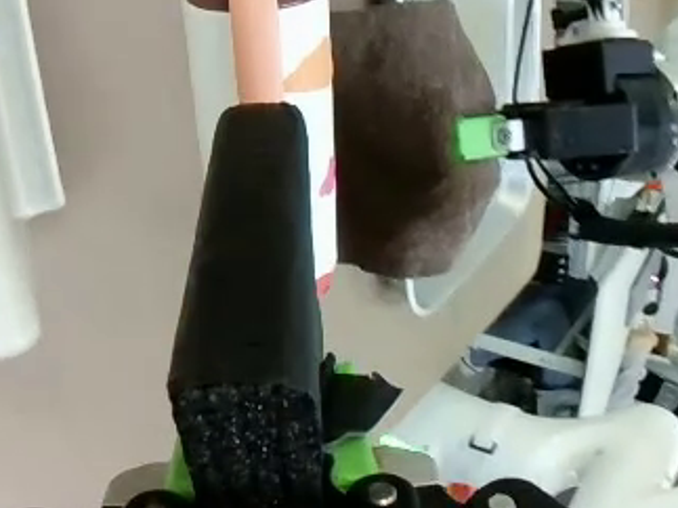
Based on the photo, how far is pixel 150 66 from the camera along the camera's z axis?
0.370 m

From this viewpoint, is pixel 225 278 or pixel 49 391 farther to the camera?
pixel 49 391

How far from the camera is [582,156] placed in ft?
1.340

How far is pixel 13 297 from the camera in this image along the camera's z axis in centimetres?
21.9

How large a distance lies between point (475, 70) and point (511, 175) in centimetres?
46.1

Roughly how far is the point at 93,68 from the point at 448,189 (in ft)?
0.634

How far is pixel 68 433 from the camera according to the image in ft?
1.228

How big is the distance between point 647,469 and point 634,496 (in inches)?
1.97

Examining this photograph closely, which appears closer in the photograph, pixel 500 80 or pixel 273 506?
pixel 273 506

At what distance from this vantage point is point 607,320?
2.202 metres

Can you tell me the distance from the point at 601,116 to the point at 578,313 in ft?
6.819

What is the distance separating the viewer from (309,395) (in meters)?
0.100

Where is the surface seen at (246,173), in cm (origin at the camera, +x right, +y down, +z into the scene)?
(-1.7, -1.5, 14.0)

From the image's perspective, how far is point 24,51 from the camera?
29.8 cm

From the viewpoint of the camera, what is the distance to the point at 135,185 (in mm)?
380

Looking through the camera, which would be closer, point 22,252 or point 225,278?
point 225,278

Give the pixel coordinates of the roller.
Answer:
(273, 82)

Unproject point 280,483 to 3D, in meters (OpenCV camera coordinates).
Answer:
(-0.008, 0.033, 0.106)
